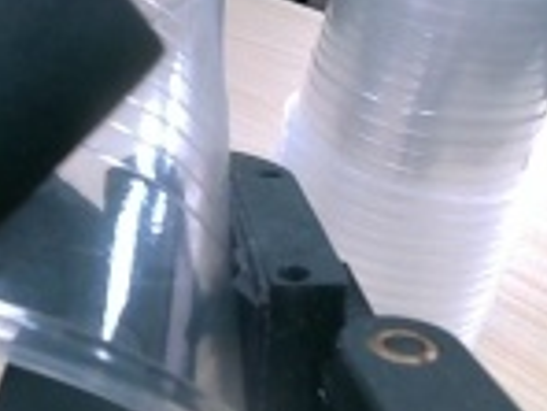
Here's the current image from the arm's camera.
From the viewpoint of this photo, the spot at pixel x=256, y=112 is 450 mm away.
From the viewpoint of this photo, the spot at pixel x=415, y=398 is 66 mm away.
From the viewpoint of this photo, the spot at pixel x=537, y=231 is 392 mm away.
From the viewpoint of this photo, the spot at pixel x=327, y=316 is 80 mm away.
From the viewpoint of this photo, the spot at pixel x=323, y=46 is 219 mm away.
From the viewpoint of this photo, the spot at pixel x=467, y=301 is 233 mm away.
